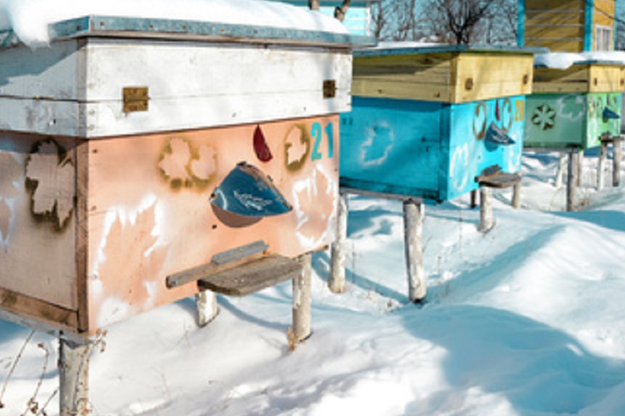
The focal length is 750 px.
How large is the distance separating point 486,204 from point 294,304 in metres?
4.09

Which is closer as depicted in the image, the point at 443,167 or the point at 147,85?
the point at 147,85

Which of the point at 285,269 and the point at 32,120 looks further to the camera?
the point at 285,269

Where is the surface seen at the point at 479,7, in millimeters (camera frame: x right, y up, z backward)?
(4643, 5592, -20874)

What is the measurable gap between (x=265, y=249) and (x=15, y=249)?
1.20m

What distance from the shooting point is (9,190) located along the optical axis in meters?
2.98

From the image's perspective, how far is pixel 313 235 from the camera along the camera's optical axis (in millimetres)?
4076

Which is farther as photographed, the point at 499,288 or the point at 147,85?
the point at 499,288

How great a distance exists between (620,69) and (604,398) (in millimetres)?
7954

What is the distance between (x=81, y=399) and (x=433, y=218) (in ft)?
19.4

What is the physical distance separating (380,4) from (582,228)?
1277 cm

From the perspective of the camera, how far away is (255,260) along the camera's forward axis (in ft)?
12.0

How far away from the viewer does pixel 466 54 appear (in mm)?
5215

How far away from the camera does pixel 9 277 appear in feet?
10.1

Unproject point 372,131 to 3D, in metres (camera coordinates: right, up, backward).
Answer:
(0.46, 0.58, -5.67)

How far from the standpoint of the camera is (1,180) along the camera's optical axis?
9.85ft

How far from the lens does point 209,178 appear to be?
3250 millimetres

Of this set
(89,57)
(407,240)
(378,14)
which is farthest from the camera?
(378,14)

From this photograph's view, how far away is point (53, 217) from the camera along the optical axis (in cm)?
283

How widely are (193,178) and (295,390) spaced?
55.5 inches

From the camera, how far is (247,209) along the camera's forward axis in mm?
3251

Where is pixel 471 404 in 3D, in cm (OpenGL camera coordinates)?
(75, -93, -360)

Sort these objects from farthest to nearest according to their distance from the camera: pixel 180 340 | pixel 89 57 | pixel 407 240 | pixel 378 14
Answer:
pixel 378 14 → pixel 407 240 → pixel 180 340 → pixel 89 57
